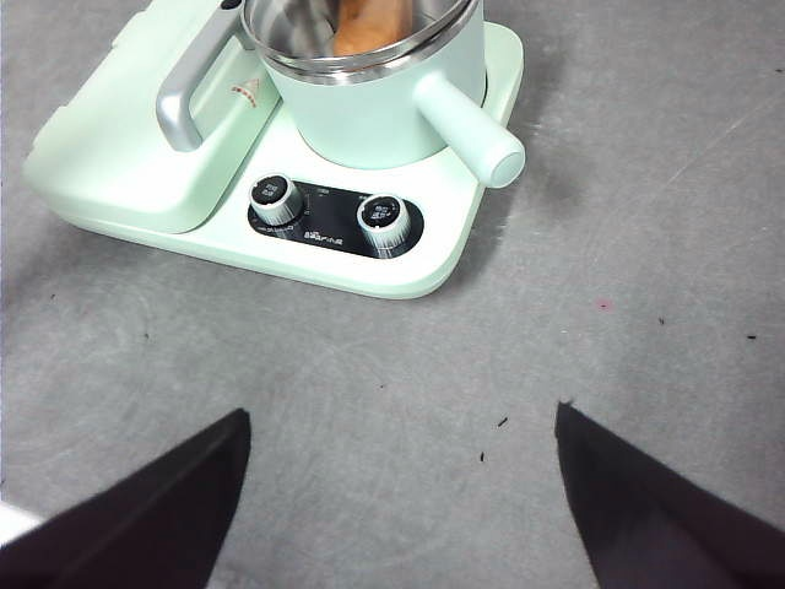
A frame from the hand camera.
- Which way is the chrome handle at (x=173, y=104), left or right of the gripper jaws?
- left
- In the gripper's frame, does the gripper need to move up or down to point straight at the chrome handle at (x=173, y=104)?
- up
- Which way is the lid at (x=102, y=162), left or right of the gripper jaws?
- left
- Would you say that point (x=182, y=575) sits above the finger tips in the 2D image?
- no
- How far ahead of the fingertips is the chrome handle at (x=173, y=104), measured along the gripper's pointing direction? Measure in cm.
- 29.8 centimeters
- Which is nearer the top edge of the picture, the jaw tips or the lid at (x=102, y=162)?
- the lid at (x=102, y=162)
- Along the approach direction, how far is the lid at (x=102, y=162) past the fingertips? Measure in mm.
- 322 millimeters
